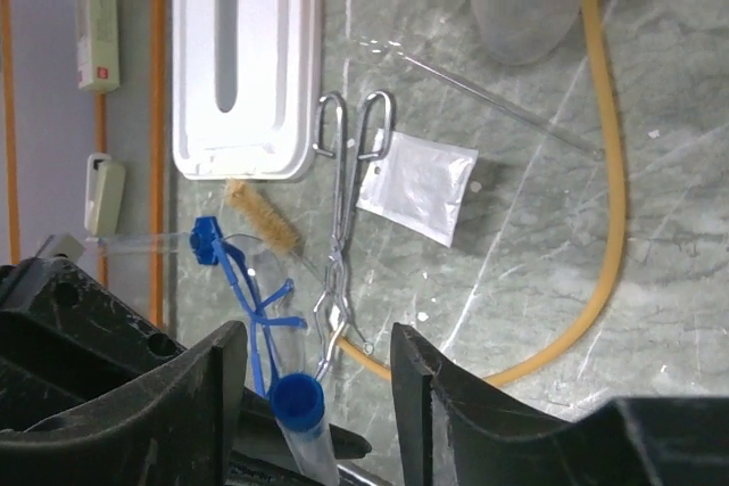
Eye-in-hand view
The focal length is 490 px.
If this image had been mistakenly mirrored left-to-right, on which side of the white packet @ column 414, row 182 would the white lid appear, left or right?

right

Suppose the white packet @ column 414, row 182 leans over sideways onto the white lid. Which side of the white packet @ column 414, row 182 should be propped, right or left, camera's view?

left

